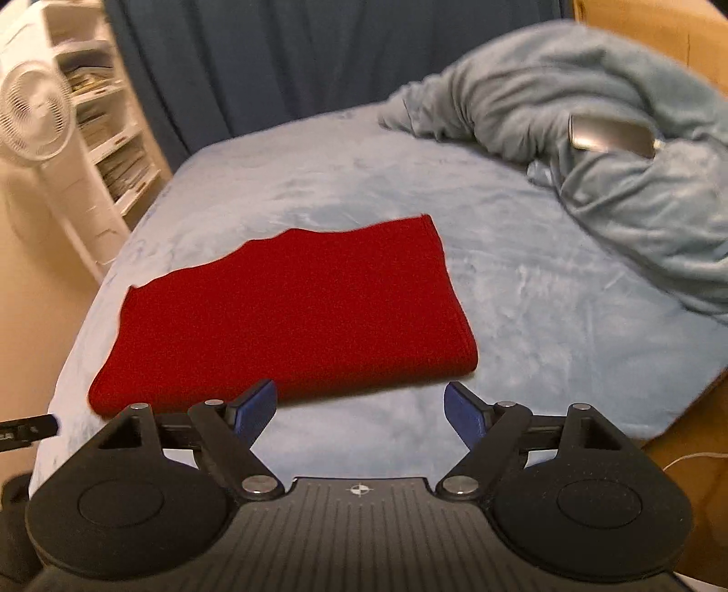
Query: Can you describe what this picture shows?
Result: A black two-fingered gripper faces a red cloth spread on a pale blue-grey bed, with a bunched blanket, a fan and shelves around it.
Query: Pixel (156, 351) to the bunched grey-blue blanket @ (591, 145), how far?
Result: 74.7 cm
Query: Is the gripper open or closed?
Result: It is open.
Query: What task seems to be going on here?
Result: The gripper seems to be about to handle or fold the red cloth on the bed.
Query: Estimate how far from the lens the bunched grey-blue blanket @ (591, 145) is.
Result: 42.8 cm
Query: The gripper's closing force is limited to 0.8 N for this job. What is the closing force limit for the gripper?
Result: 0.8 N
